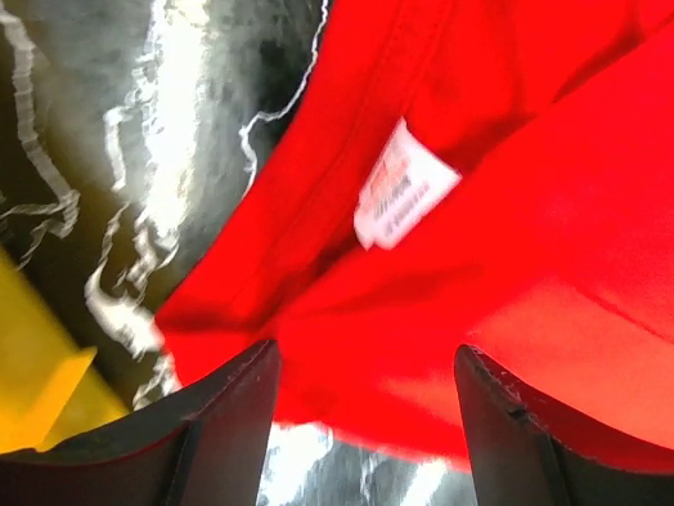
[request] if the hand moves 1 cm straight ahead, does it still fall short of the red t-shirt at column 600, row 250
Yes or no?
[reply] yes
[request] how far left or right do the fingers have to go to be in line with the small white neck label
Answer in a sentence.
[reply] My estimate is 1.2 cm right.
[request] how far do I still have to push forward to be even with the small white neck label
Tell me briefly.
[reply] 2.6 cm ahead.
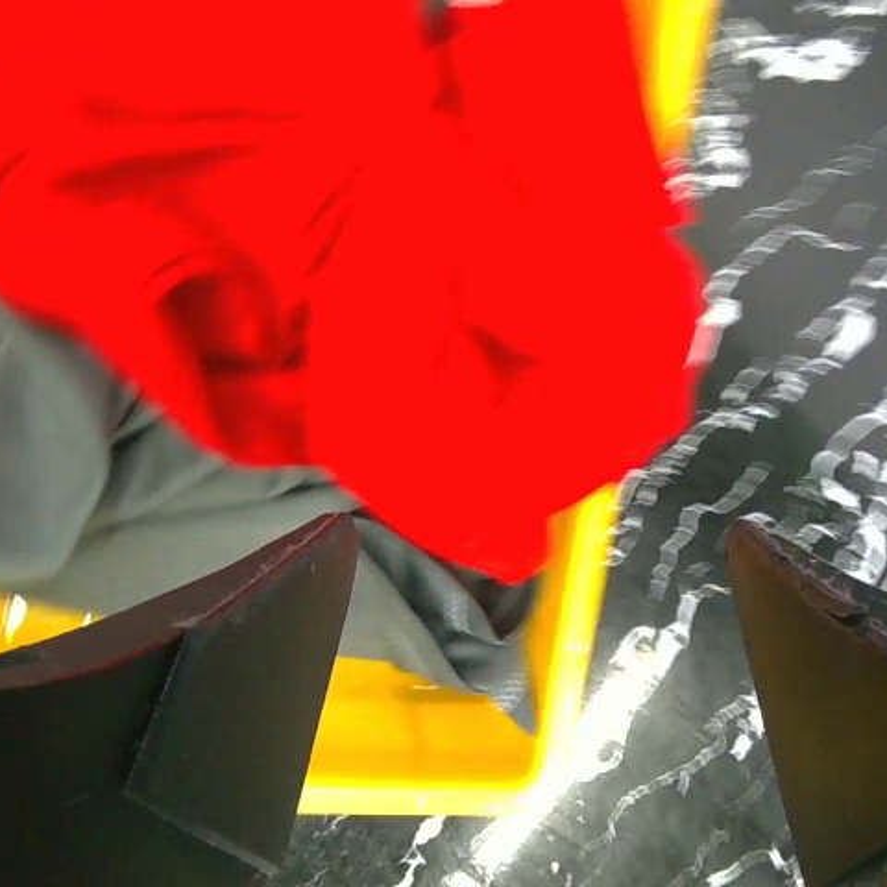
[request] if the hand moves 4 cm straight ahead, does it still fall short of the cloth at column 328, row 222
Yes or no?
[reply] yes
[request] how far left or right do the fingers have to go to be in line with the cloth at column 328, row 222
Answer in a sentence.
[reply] My estimate is 6.4 cm left.
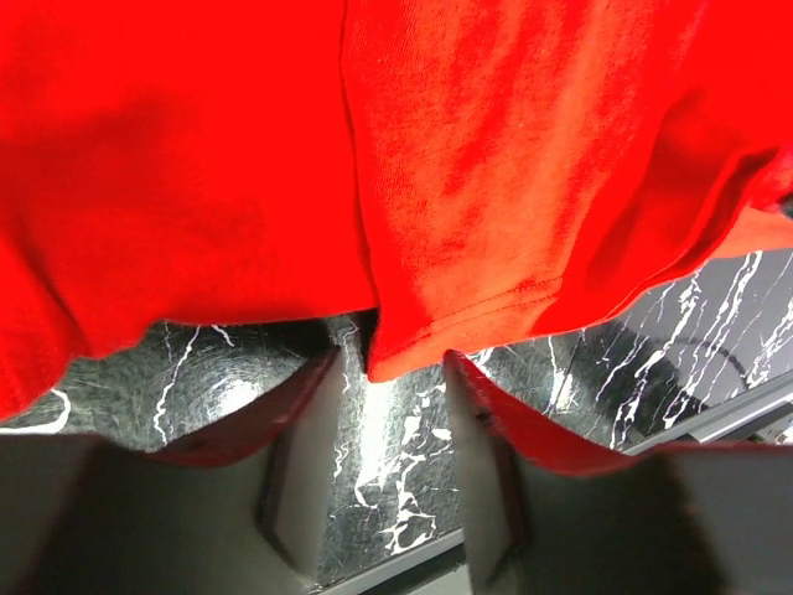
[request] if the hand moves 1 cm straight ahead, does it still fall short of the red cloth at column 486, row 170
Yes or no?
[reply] yes
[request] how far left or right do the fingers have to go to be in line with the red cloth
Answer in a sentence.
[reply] My estimate is 2.5 cm right.
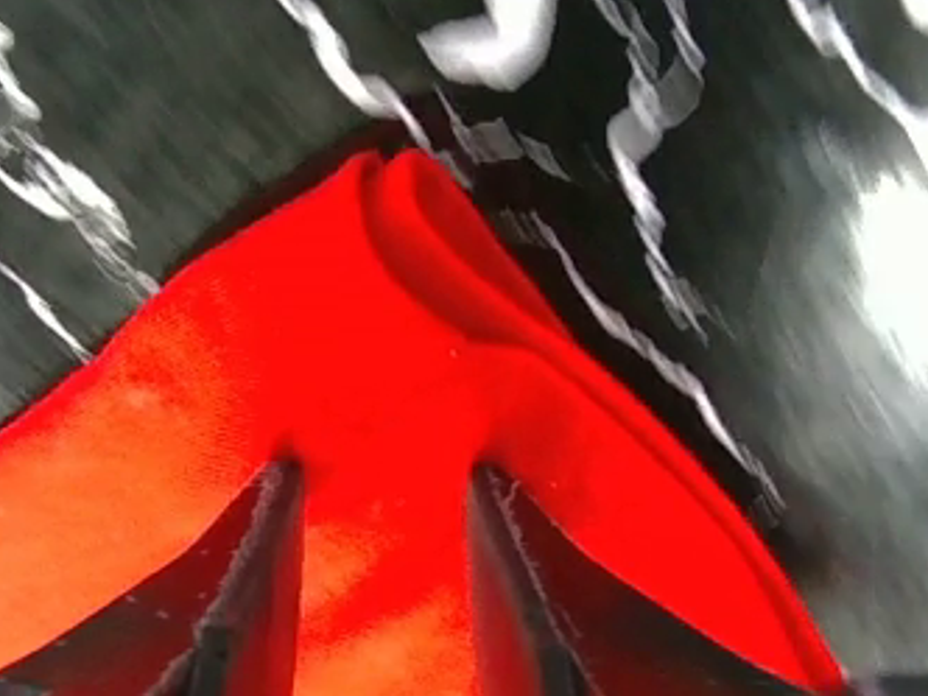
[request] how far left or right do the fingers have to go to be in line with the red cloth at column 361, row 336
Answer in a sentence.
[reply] My estimate is 0.2 cm left.
